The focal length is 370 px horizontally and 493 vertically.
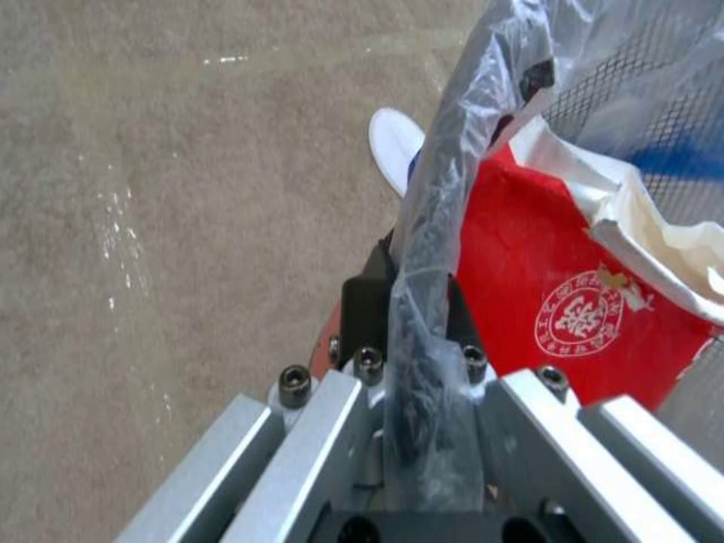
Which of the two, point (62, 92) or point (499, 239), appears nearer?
point (499, 239)

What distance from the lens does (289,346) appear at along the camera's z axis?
42.2cm

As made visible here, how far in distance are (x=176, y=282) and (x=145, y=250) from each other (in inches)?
1.74

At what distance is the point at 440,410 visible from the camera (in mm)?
88

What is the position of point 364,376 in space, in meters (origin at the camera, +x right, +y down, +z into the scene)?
(0.001, 0.020, 0.094)

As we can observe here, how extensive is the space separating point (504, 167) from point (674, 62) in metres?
0.070

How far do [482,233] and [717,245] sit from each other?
94 millimetres

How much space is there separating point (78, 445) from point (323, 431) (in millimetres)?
366

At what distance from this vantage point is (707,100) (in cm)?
14.1

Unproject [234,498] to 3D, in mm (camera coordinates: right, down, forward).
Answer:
(-24, 33, 70)

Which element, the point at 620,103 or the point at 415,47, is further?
the point at 415,47

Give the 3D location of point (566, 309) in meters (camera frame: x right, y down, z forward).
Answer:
(0.087, 0.013, 0.154)

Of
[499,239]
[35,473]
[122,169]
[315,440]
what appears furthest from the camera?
[122,169]

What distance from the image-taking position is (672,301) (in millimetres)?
142

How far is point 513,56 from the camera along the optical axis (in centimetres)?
9.9

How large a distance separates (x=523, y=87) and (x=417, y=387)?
0.229ft

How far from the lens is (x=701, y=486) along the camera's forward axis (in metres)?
0.061

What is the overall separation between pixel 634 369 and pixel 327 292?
34.3 cm

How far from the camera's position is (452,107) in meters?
0.099

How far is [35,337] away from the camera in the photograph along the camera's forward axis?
346mm

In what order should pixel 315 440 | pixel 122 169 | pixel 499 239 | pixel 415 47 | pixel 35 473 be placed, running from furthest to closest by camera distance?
pixel 415 47, pixel 122 169, pixel 35 473, pixel 499 239, pixel 315 440

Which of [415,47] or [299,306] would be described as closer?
[299,306]

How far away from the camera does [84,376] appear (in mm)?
347
